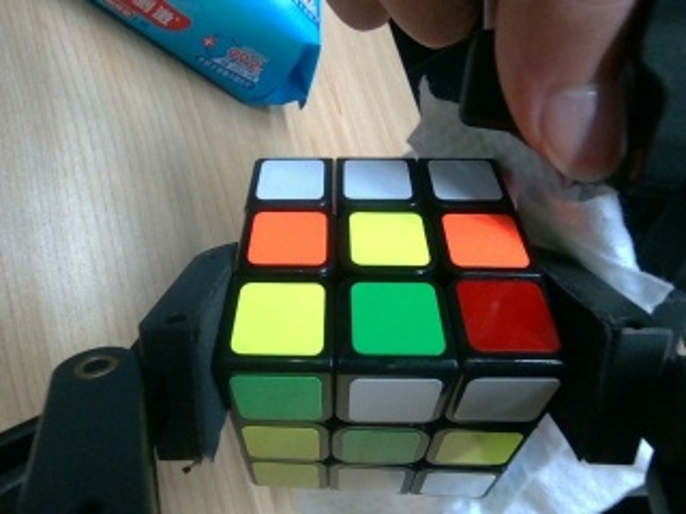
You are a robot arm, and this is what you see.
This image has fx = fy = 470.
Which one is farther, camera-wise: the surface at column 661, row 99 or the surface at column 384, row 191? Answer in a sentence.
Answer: I'd go with the surface at column 384, row 191.
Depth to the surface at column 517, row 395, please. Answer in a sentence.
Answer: The camera is 7.9 centimetres from the surface at column 517, row 395.
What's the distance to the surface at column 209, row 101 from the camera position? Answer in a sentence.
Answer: The camera is 25.8 centimetres from the surface at column 209, row 101.
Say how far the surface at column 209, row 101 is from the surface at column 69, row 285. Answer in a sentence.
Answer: I get 13.8 centimetres.
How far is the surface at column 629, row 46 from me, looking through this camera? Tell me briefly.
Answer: Approximately 7.1 centimetres.
